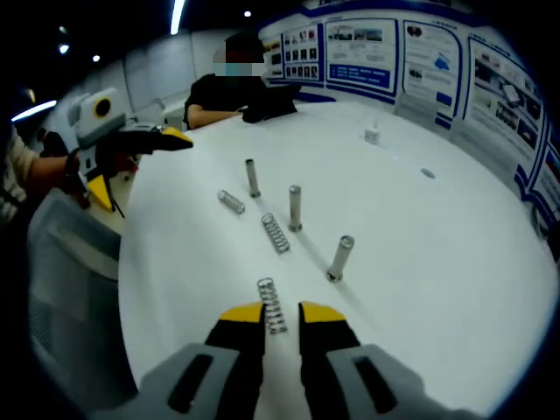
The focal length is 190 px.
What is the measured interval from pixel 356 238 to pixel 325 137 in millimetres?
324

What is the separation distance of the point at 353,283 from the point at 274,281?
78 mm

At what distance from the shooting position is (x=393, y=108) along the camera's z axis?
1585 millimetres

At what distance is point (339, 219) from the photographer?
0.228 metres

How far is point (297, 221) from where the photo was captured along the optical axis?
8.17 inches

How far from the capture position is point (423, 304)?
134 mm

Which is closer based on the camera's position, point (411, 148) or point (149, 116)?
point (411, 148)

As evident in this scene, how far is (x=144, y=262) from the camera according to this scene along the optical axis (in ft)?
0.608

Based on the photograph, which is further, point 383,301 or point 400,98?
point 400,98

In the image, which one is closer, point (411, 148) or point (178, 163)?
point (178, 163)

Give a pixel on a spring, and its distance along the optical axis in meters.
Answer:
[269,298], 0.157 meters

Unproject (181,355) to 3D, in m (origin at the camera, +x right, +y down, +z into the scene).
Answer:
(-0.037, 0.050, 0.044)

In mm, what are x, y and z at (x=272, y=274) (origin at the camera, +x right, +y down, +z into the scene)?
(-11, 58, 178)

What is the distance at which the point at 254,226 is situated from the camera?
22.6 centimetres

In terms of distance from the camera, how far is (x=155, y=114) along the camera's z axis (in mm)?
2830

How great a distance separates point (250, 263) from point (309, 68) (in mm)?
3264

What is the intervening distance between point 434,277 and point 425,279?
1.6 centimetres

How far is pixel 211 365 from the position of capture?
4.4cm
